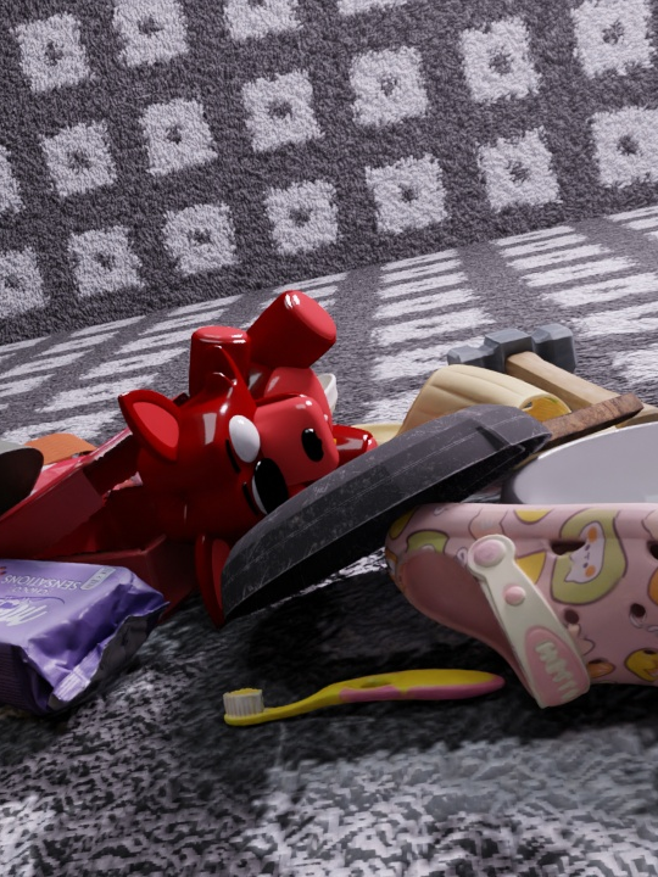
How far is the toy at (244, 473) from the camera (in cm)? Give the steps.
Edges: (301, 292), (218, 623)
Real size ≈ 22.1 cm
Size in pixels = √((301 − 218)² + (623 − 292)²) = 341 px
Focal length ≈ 1120 px
Depth = focal length × real size ÷ size in pixels = 1120 × 22.1 ÷ 341 = 72.6 cm
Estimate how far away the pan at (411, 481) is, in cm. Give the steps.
Edges: (222, 614), (634, 396)
Real size ≈ 27.5 cm
Size in pixels = √((634 − 222)² + (614 − 396)²) = 466 px
Depth = focal length × real size ÷ size in pixels = 1120 × 27.5 ÷ 466 = 66.1 cm
